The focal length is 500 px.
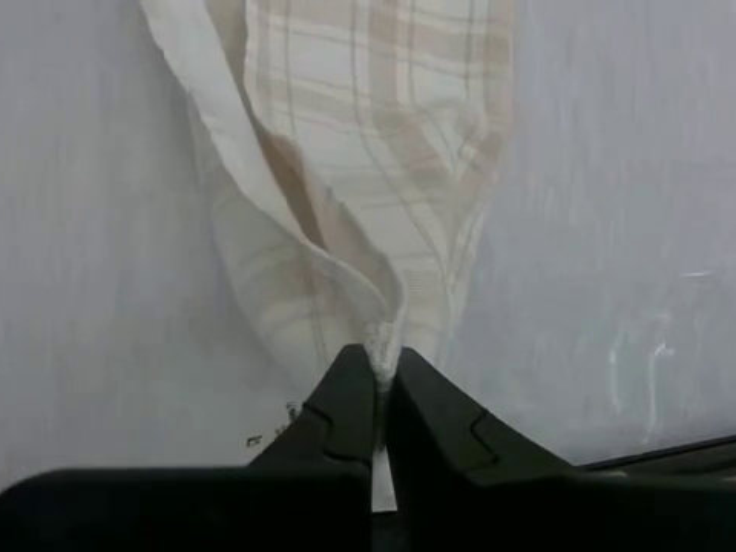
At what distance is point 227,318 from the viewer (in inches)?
11.23

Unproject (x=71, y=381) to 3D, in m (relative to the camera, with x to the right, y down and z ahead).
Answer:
(-0.163, 0.058, 0.261)

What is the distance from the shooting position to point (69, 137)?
267 mm

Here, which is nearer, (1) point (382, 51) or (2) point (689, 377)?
(1) point (382, 51)

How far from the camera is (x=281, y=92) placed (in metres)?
0.277

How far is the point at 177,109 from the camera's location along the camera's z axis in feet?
0.929

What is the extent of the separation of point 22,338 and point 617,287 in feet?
1.233

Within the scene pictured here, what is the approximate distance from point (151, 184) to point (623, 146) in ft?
1.053

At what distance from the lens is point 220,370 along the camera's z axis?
0.283 m

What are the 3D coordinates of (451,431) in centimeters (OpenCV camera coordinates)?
(1.1, 2.1, 6.8)

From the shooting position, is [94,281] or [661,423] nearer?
[94,281]

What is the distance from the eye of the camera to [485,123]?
1.085 ft

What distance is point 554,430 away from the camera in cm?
33.8

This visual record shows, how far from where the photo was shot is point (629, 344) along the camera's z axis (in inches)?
14.08

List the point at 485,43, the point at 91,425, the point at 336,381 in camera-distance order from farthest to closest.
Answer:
1. the point at 485,43
2. the point at 91,425
3. the point at 336,381

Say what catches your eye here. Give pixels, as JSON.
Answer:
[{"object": "towel", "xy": [379, 341]}]

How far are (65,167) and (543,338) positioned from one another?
0.313 metres

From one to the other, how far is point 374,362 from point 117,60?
272 millimetres
